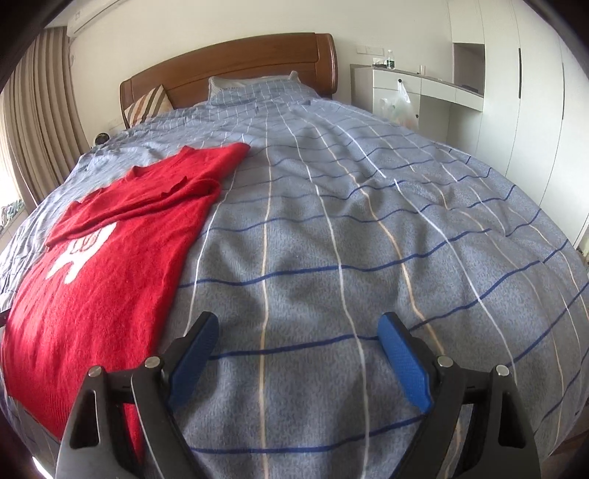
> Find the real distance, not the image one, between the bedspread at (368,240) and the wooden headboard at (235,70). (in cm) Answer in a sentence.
Taking depth into account, the bedspread at (368,240) and the wooden headboard at (235,70) are 181.0cm apart.
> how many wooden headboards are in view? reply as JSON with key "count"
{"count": 1}
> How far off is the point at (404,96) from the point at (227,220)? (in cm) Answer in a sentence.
The real-world distance between the point at (227,220) and the point at (404,96) is approximately 166.9cm.
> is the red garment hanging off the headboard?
No, it's lying on the bed.
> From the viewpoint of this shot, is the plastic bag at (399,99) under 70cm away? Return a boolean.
false
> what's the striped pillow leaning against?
the brown headboard
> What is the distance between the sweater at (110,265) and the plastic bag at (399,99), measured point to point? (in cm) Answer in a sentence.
A string stretched from the sweater at (110,265) to the plastic bag at (399,99) would measure 174.3cm.
